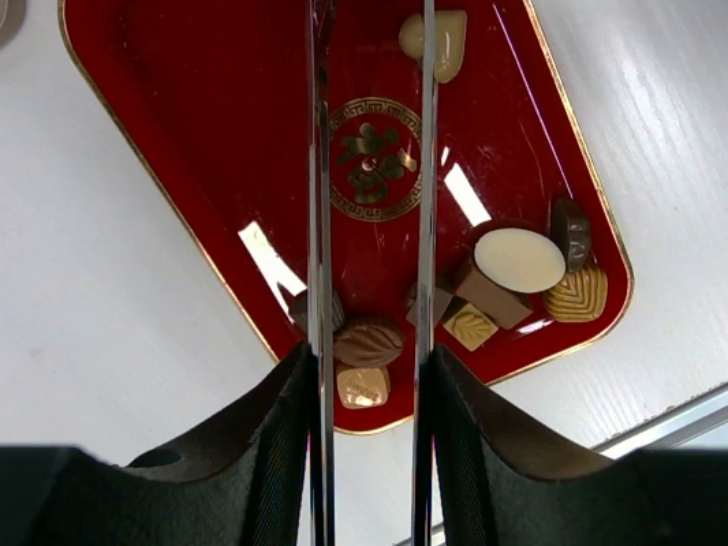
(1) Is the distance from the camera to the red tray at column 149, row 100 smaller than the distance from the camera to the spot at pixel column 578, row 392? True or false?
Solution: True.
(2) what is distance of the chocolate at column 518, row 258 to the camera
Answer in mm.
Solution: 236
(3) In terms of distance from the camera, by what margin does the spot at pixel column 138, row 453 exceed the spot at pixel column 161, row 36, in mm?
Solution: 80
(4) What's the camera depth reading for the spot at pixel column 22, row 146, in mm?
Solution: 251
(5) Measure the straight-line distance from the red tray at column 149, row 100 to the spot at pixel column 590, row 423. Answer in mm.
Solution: 273
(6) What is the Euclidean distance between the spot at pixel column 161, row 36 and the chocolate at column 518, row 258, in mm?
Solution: 180
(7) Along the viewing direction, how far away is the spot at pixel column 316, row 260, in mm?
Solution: 259
